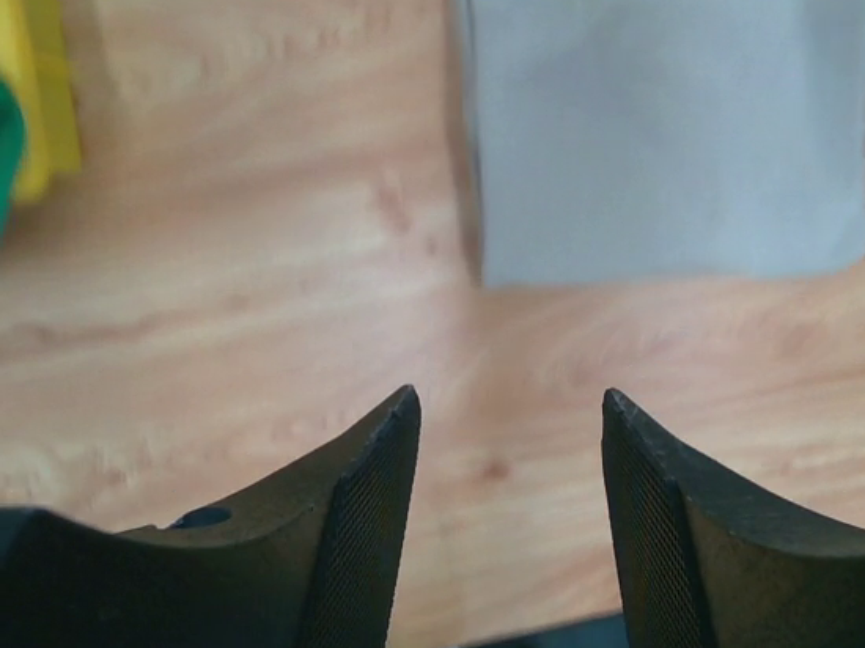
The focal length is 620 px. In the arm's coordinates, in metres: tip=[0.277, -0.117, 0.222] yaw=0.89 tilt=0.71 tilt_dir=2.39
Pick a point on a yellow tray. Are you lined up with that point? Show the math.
Yellow tray: pixel (33, 52)
Spot straight below the gripper: (492, 300)
Offset right in the image ≈ -0.215 m
Offset up in the image ≈ 0.123 m
Image right, in the arm's axes = (cos(yaw), sin(yaw)) = (cos(0.89), sin(0.89)) = (0.629, 0.777)
Image up, in the arm's axes = (-sin(yaw), cos(yaw)) = (-0.777, 0.629)
Move = offset right × image right + offset up × image up = -0.215 × (0.629, 0.777) + 0.123 × (-0.777, 0.629) = (-0.231, -0.090) m
New position = tip + move = (0.277, -0.117) + (-0.231, -0.090) = (0.046, -0.207) m
Distance to move = √((-0.231)² + (-0.090)²) = 0.248 m
Lined up (within 0.02 m)? 0.248 ≥ 0.02, so no
